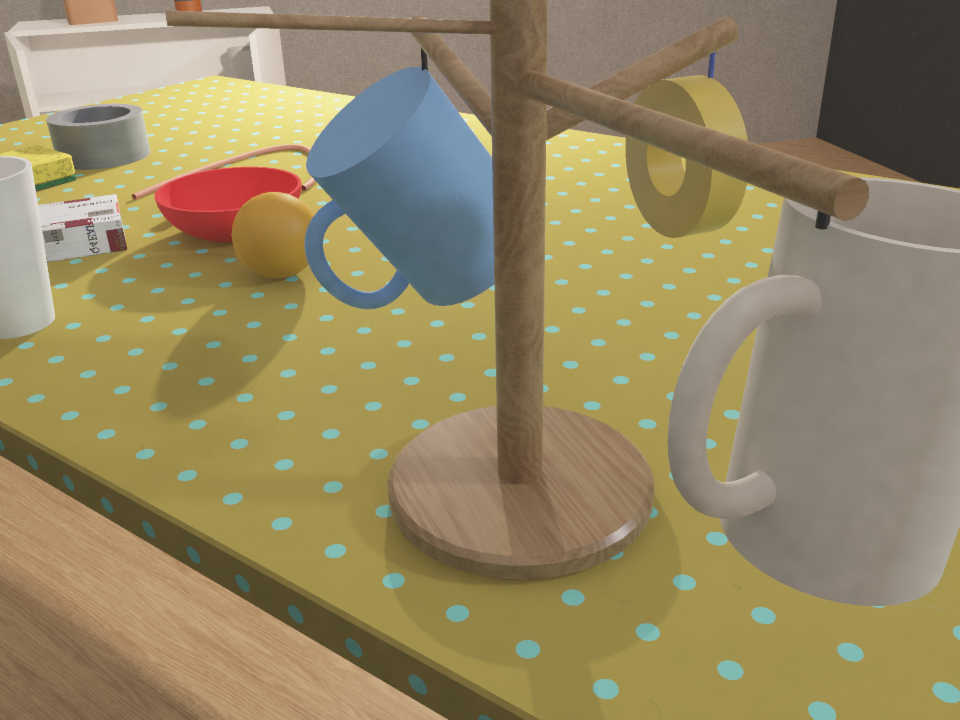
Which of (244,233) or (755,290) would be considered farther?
(244,233)

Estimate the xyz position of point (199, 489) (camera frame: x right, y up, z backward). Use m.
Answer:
(-0.147, -0.068, -0.478)

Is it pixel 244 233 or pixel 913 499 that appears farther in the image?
pixel 244 233

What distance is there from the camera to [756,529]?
0.262 meters

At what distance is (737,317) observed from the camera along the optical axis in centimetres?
21.8

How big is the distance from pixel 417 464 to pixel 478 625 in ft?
0.345

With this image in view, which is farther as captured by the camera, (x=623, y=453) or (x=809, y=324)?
(x=623, y=453)

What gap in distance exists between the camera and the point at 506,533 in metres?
0.420

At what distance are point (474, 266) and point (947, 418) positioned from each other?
0.973 ft

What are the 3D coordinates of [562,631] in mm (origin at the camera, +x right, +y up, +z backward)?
(35, -114, -384)

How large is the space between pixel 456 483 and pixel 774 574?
8.50 inches

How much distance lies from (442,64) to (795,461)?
10.71 inches

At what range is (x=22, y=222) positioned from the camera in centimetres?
61.1

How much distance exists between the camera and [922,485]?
23.6 cm

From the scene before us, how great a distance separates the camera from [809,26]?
3973 mm

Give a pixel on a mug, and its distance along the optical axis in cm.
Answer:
(839, 401), 23.2 cm

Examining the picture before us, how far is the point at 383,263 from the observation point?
2.436 feet

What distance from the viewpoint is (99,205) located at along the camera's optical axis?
0.801 m
